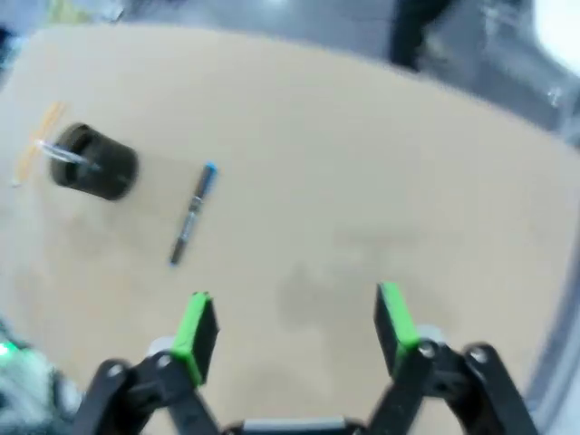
Depth to point <311, 112>, please. Roughly is fine.
It's roughly 39 cm from the lens.
I need to know: is the dark pen located at <191, 215> over 50 cm from the camera? Answer yes or no.
No
Please identify which of point <127, 101> and point <505, 66> is nearest the camera.
Point <127, 101> is closer to the camera.
I need to know: is point <164, 160> nearer the camera than point <510, 14> is? Answer yes or no.
Yes
Would you say point <161, 186> sits under 60 cm away from the camera? Answer yes or no.
Yes
need distance the dark pen located at <191, 215> to point <161, 186>
Roughly is fine.
Around 6 cm.
From where this photo was taken, how far away is point <428, 233>? Roughly is fine.
Maybe 35 cm.
